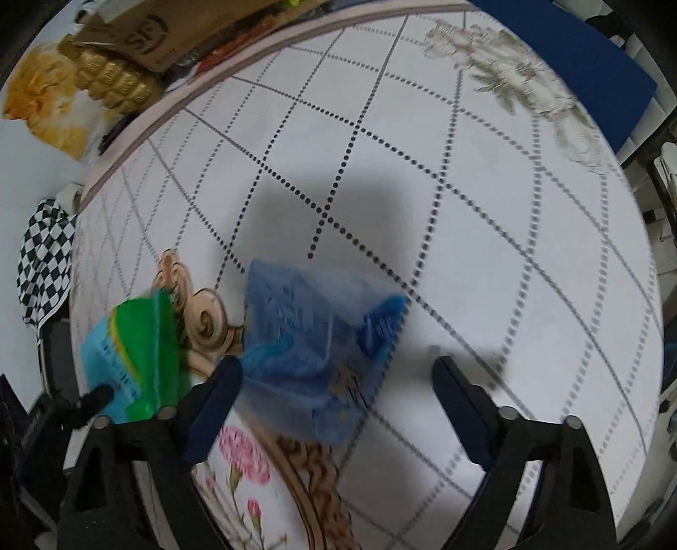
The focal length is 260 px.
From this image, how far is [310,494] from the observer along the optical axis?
127 mm

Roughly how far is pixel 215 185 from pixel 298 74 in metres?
0.12

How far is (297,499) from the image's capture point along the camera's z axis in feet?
0.42

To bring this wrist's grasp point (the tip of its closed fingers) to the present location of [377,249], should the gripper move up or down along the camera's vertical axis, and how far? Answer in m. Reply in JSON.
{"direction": "up", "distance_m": 0.056}

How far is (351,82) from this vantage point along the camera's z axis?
0.15 meters

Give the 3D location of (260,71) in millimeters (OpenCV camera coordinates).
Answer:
(-70, -203, 176)

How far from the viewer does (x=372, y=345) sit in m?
0.12

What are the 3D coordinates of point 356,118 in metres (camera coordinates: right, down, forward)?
(0.014, -0.108, 0.142)

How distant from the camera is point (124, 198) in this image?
21.9 cm

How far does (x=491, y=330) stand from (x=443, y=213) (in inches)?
2.51

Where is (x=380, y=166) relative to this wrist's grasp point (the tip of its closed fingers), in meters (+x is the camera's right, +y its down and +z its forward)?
(0.025, -0.105, 0.006)

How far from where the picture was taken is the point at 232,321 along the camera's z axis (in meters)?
0.15

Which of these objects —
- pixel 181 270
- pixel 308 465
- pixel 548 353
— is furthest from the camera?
pixel 181 270

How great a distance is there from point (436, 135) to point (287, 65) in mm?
153

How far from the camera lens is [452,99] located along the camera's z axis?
125mm

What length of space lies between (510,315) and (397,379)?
0.07 meters

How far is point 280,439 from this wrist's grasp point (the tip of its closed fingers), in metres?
0.06

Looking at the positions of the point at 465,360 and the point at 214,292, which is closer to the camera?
the point at 465,360

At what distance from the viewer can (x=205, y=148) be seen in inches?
7.09

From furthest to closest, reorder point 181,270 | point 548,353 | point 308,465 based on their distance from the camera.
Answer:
point 181,270 > point 308,465 > point 548,353

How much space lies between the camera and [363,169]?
0.451 feet

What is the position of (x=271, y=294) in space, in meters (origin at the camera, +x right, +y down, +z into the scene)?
(-0.031, 0.003, 0.125)

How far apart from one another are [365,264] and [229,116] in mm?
178

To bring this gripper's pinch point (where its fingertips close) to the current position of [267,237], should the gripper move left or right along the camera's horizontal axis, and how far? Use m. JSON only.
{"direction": "left", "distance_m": 0.041}

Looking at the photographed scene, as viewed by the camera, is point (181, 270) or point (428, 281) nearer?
point (428, 281)

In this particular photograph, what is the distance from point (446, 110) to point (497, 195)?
0.212 ft

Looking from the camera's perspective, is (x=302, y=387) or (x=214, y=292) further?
(x=214, y=292)
